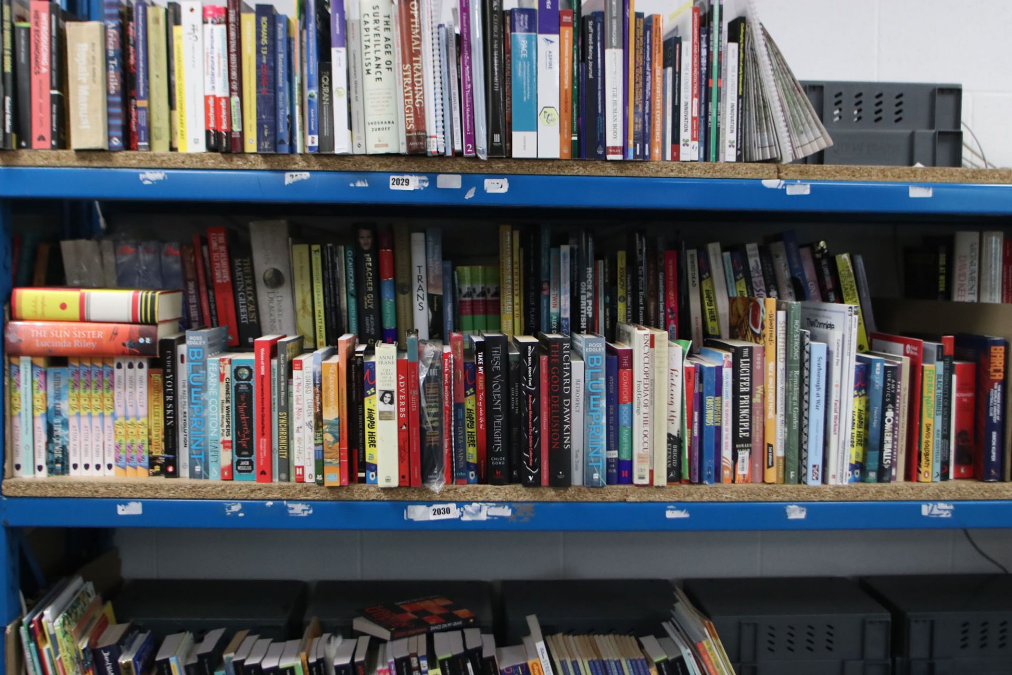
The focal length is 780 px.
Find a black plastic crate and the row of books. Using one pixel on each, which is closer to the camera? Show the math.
Black plastic crate: pixel (214, 605), depth ≈ 136.6 cm
Row of books: pixel (508, 403), depth ≈ 116.5 cm
Depths: 116.5 < 136.6
Closer: row of books
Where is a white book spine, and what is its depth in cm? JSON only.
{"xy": [780, 385], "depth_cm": 119.2}
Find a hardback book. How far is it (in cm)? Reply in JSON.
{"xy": [413, 617], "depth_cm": 134.5}
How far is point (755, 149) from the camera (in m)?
1.187
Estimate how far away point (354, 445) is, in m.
1.169
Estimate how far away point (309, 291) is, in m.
1.320
